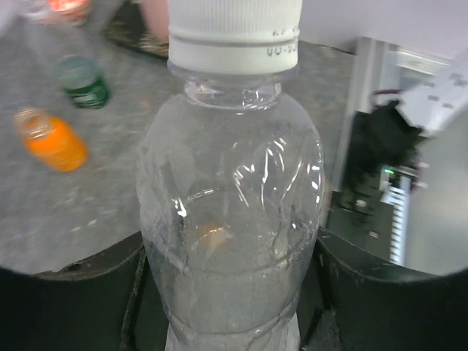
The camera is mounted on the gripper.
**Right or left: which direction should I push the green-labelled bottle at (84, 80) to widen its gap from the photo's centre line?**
Left

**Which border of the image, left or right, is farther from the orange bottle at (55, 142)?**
Right

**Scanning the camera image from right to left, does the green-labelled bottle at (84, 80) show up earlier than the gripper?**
No

